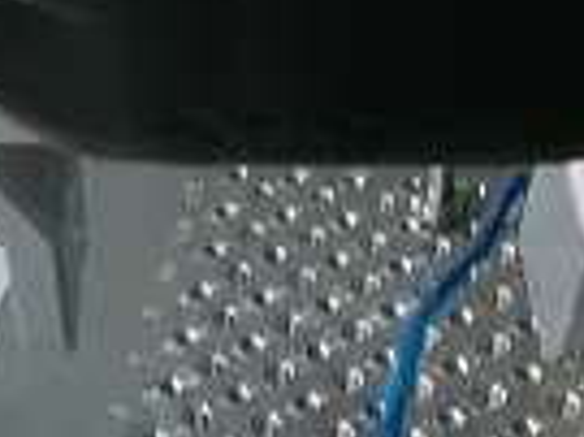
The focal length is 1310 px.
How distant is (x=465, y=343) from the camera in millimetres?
388

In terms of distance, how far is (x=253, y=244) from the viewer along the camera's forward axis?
425mm

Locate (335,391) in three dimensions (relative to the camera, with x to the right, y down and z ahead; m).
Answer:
(0.012, 0.049, 0.375)

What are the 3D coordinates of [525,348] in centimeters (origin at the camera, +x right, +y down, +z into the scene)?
(6.7, 3.8, 38.6)

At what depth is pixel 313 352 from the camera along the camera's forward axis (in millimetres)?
390

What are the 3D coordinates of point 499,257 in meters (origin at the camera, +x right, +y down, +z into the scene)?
(0.065, 0.012, 0.416)

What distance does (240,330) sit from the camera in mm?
395

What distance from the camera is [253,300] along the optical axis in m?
0.407

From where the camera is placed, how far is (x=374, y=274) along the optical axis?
41.1 centimetres

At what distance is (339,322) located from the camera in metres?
0.396

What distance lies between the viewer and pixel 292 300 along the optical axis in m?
0.404

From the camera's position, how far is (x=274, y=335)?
0.393 m
